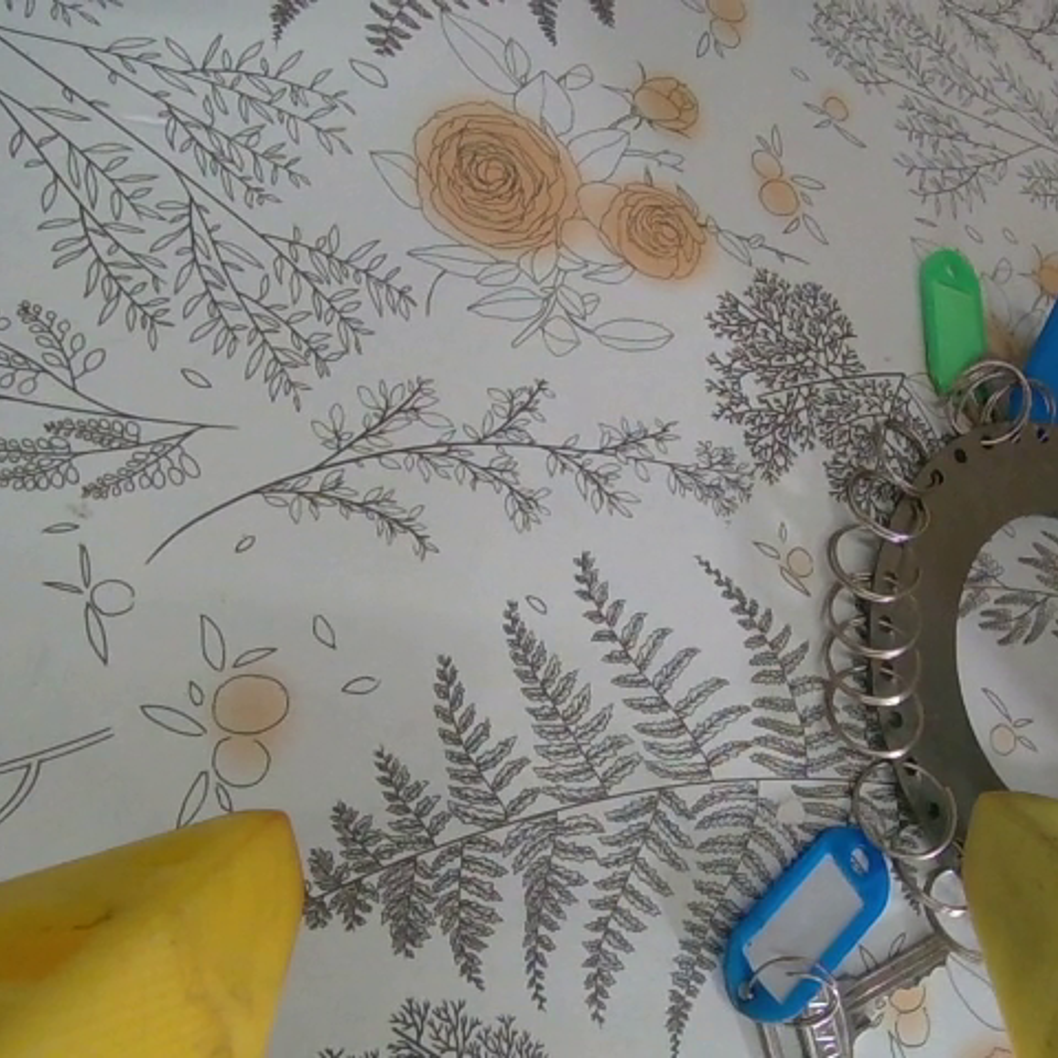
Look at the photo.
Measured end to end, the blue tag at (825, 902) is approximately 0.047 meters.
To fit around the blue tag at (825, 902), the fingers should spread 0.022 meters.
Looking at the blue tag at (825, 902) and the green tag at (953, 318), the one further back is the green tag.
